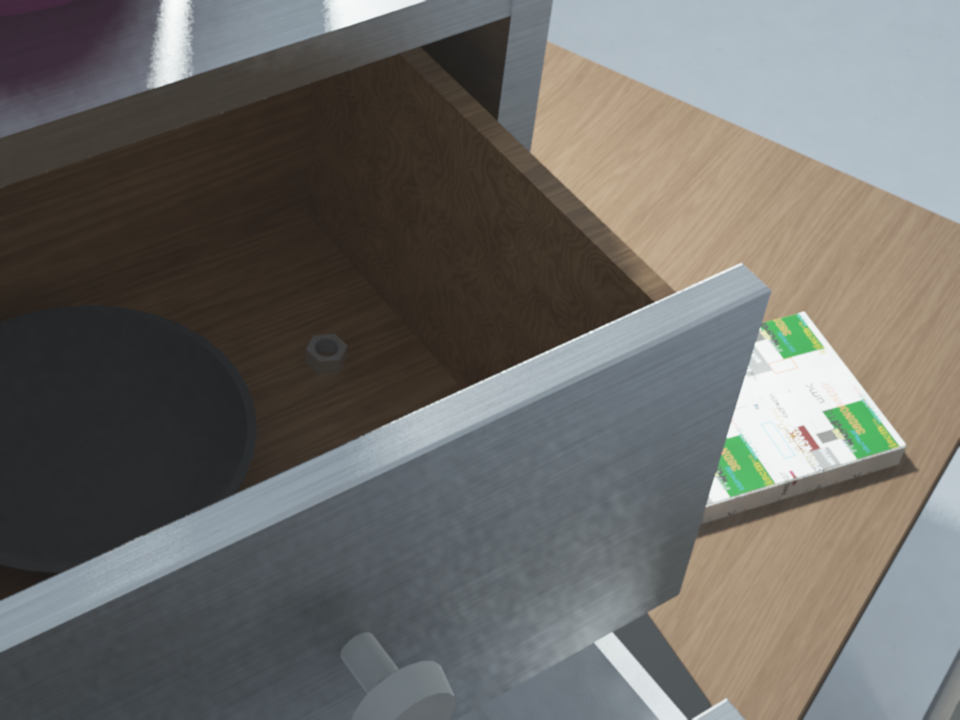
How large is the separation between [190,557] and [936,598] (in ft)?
6.190

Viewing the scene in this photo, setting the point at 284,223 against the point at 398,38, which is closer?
the point at 398,38

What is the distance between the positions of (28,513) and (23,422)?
0.039m

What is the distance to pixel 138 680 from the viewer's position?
388 millimetres

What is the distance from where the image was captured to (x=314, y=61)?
48.0 centimetres

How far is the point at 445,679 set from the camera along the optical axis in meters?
0.428

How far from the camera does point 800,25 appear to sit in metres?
2.971

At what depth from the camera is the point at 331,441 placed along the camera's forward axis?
57.5 centimetres

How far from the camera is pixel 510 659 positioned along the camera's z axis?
1.644ft

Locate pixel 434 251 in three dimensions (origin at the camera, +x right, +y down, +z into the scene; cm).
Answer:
(-1.5, -3.7, 57.6)

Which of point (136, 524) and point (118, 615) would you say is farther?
point (136, 524)

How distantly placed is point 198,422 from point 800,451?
74.3cm

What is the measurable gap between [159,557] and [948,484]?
2020 millimetres

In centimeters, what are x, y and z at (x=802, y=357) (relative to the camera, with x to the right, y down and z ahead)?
(24.7, -0.2, 129.6)

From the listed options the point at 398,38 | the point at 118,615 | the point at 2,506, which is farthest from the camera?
the point at 2,506

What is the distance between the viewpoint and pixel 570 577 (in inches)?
19.24

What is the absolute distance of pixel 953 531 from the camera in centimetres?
220.5
